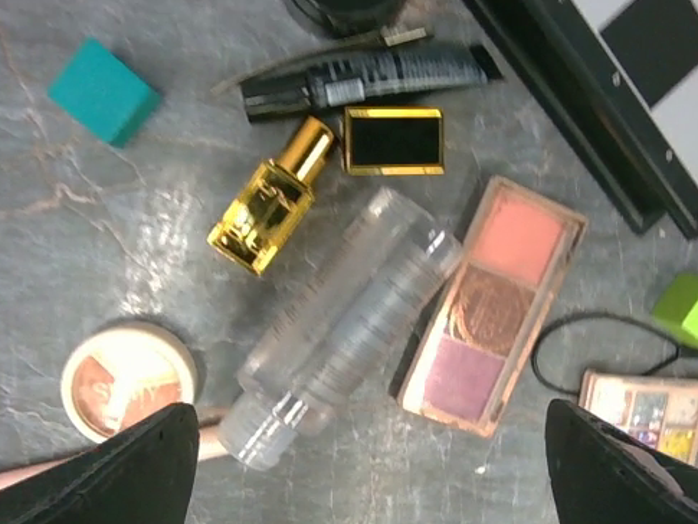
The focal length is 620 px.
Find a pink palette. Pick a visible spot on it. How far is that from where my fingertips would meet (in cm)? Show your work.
Where the fingertips would meet: pixel (368, 416), depth ~ 14.9 cm
Pink palette: pixel (526, 232), depth ~ 26.0 cm
Ahead = object depth - fingertip depth = 26.0 - 14.9 = 11.1 cm
Right of the fingertips ~ 6.4 cm
Down from the fingertips ~ -6.3 cm
Distance = sqrt(ahead**2 + right**2 + down**2) = sqrt(11.1**2 + 6.4**2 + (-6.3)**2) = 14.3 cm
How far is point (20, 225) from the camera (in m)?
0.24
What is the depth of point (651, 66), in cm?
22.5
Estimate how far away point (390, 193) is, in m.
0.24
